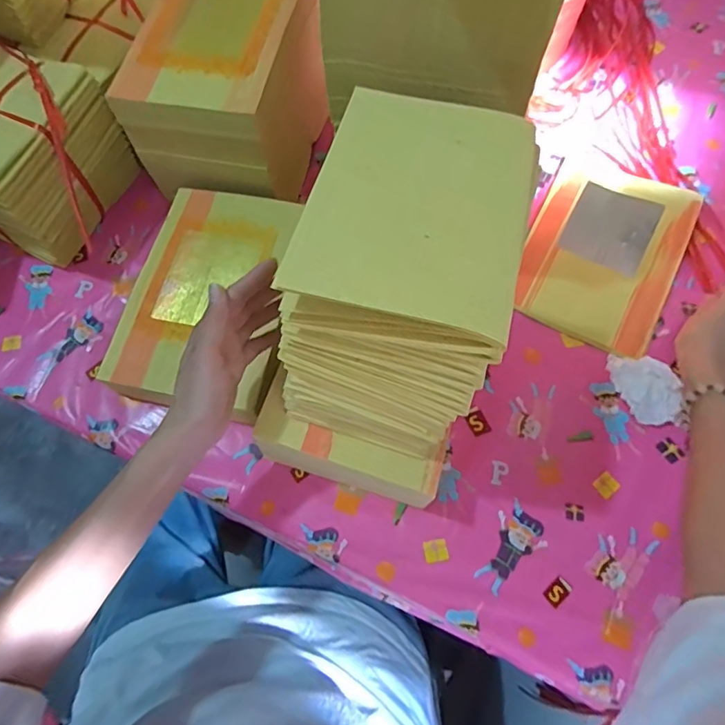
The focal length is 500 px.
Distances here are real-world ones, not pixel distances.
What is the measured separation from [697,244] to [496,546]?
1.331ft

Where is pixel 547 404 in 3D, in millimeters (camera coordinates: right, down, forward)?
(184, 38, 523)

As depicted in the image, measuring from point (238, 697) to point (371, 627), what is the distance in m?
0.160

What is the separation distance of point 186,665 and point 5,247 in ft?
1.688

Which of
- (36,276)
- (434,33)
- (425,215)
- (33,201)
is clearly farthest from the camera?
(36,276)

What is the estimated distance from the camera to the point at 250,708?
1.582 ft

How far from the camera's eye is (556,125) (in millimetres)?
633

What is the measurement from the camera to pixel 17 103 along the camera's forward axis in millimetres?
473

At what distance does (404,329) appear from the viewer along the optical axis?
0.833ft

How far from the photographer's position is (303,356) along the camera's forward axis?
32.2 cm

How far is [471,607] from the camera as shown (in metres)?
0.470

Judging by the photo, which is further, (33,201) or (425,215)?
(33,201)

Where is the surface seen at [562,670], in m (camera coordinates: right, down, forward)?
(0.162, 0.248, 0.455)

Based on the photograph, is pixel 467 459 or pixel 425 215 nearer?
pixel 425 215

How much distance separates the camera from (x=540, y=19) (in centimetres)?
29.7

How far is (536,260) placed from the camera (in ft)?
1.889

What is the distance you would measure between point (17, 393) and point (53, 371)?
4.1 centimetres

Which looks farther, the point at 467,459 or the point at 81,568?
the point at 467,459

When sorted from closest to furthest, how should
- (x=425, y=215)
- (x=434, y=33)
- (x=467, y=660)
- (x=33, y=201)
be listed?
(x=425, y=215) < (x=434, y=33) < (x=33, y=201) < (x=467, y=660)

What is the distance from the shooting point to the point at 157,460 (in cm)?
36.0

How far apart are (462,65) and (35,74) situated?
417 millimetres

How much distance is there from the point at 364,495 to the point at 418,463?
3.86 inches

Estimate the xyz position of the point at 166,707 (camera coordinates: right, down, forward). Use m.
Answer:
(-0.198, 0.339, 0.538)
